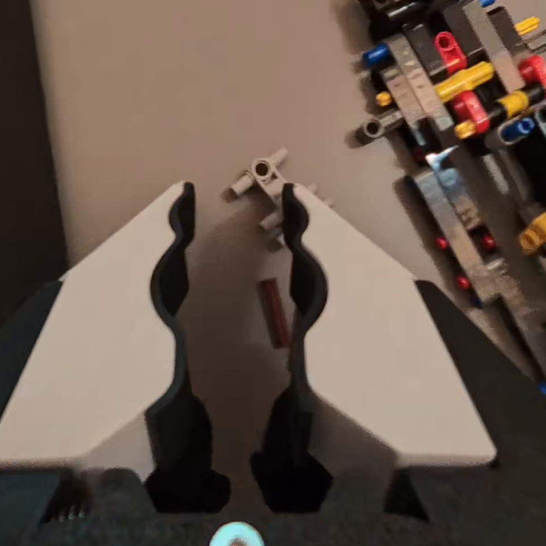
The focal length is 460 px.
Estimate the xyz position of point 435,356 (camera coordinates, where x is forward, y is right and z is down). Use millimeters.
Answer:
(81, 27, 13)

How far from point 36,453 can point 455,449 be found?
58mm

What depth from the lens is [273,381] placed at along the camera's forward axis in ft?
0.53

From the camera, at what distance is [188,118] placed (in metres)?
0.16

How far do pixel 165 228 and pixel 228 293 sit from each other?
0.06 metres

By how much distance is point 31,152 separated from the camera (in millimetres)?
136

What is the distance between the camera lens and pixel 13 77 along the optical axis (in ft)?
0.44

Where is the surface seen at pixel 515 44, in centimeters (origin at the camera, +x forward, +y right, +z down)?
(17.3, 9.0, -8.7)

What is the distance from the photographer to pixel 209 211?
159 millimetres

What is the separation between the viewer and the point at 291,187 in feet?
0.45

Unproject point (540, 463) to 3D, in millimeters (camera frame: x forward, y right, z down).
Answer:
(67, 35, 25)

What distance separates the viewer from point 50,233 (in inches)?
5.44

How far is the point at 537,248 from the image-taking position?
0.17 metres

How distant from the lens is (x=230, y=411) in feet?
0.52
